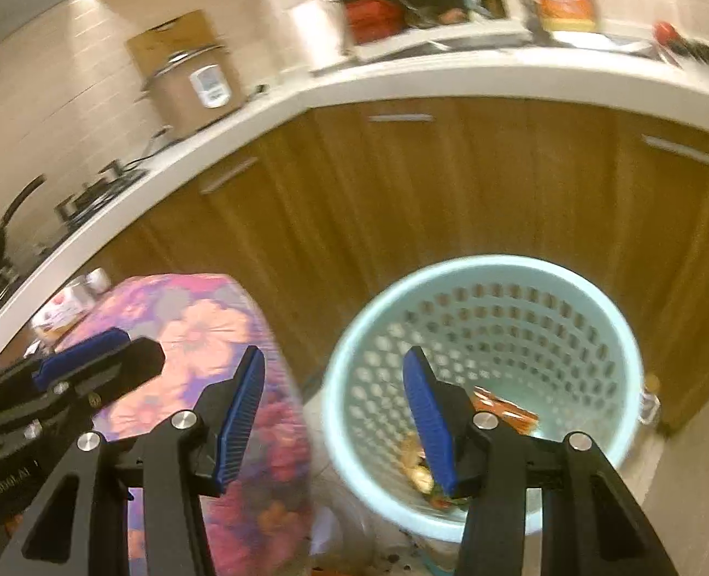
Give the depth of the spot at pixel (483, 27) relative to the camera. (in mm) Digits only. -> 738
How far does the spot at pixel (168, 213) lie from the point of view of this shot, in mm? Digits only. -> 587
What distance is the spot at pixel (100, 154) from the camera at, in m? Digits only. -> 0.829
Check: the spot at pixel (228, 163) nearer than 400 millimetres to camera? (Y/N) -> N
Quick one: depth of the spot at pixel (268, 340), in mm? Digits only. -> 315
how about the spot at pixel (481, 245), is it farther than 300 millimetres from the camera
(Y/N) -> Y
